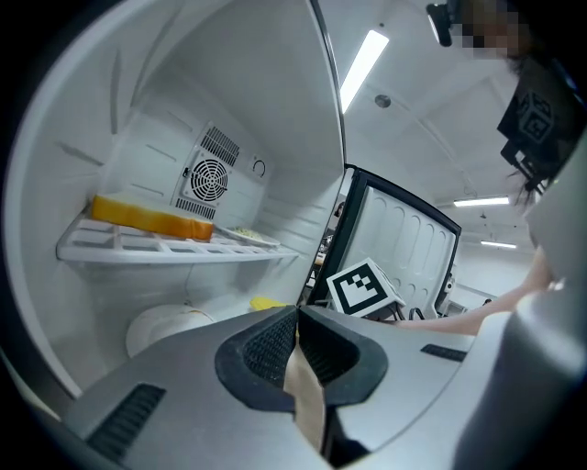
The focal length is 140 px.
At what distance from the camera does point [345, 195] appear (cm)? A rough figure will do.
33 cm.

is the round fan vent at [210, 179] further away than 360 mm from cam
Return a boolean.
False

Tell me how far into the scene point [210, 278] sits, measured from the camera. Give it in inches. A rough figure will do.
12 in.

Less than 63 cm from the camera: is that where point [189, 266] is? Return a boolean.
True

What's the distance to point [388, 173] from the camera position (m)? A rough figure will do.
2.61 m.

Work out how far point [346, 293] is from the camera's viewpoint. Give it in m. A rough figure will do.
0.16 m.

